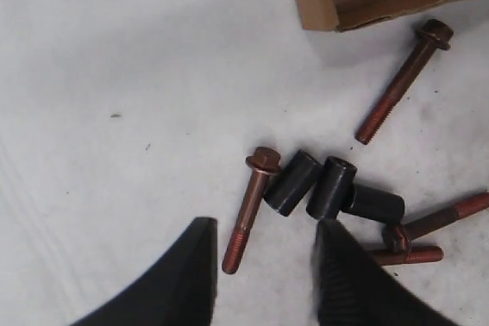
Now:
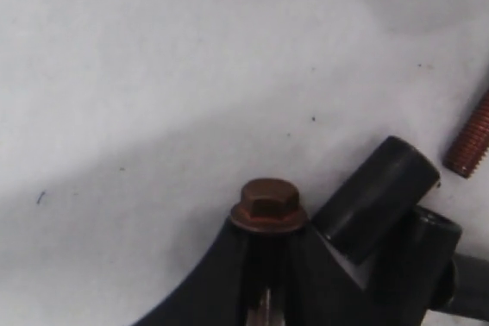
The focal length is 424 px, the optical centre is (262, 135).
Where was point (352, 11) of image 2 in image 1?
[307, 55]
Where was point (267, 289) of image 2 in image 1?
[257, 194]
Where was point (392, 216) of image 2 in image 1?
[321, 162]
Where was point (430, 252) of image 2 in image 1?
[340, 180]
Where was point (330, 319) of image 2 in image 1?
on the gripper
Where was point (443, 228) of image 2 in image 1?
[347, 169]
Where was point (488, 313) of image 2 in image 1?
[372, 215]
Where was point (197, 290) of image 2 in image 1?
on the gripper
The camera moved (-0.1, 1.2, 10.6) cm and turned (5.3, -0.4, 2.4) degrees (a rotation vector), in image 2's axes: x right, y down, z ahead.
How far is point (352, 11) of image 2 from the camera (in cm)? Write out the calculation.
Same point in image 1: (307, 55)
Lens distortion: small
Without the rotation = (307, 55) rotated by (-5.3, 0.4, -2.4) degrees = (307, 93)
Disparity in y = 93 - 11 = 82 px
Pixels from centre = 93 - 135 = -42 px
Depth = (focal length * move down - pixels from centre * move ahead) / disparity = (424 * 1.2 - (-42) * 10.6) / 82 = (508.8 - (-445.2)) / 82 = 954 / 82 = 11.6 cm
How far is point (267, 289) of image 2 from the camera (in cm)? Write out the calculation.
Same point in image 1: (257, 194)
Lens distortion: small
Without the rotation = (257, 194) rotated by (-5.3, 0.4, -2.4) degrees = (263, 235)
Disparity in y = 235 - 289 = -54 px
Pixels from centre = 235 - 135 = 100 px
Depth = (focal length * move down - pixels from centre * move ahead) / disparity = (424 * 1.2 - 100 * 10.6) / (-54) = (508.8 - 1060) / (-54) = -551.2 / (-54) = 10.2 cm
